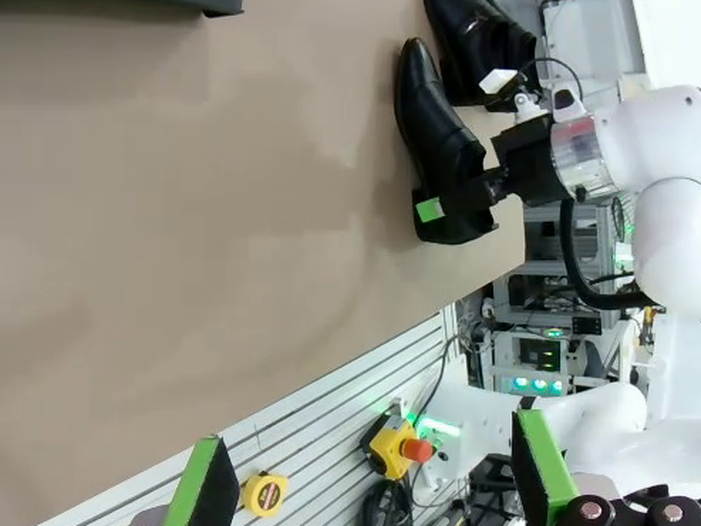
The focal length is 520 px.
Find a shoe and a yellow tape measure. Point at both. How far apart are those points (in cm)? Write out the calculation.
Shoe: pixel (445, 151), depth: about 60.8 cm
Yellow tape measure: pixel (266, 489), depth: about 64.6 cm
Difference across the image: about 49.0 cm
Depth difference = 64.6 - 60.8 = 3.8 cm
Distance = sqrt(difference across the image^2 + depth difference^2) = sqrt(49.0^2 + 3.8^2) = 49.1 cm
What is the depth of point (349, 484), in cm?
81.1
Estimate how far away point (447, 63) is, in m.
0.71
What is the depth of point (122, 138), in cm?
36.0
